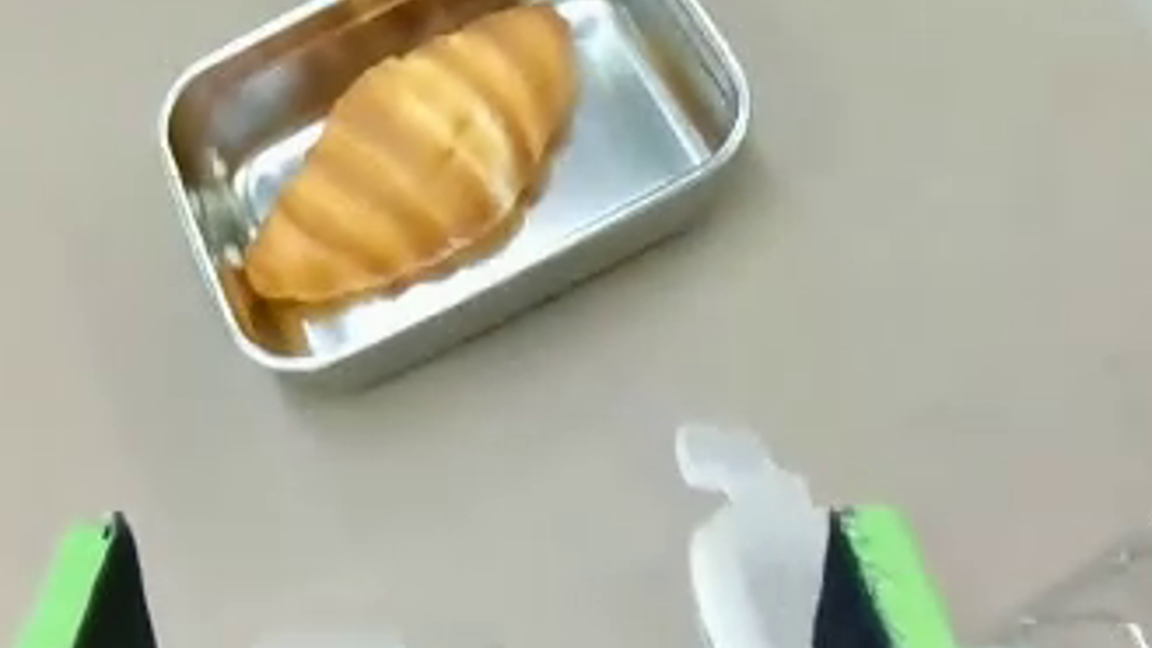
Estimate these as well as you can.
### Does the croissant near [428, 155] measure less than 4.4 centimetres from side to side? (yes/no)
no

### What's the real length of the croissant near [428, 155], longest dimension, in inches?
5.3

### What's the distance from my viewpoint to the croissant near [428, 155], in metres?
0.426

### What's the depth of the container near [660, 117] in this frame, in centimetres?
45.8

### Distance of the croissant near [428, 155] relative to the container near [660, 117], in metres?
0.092

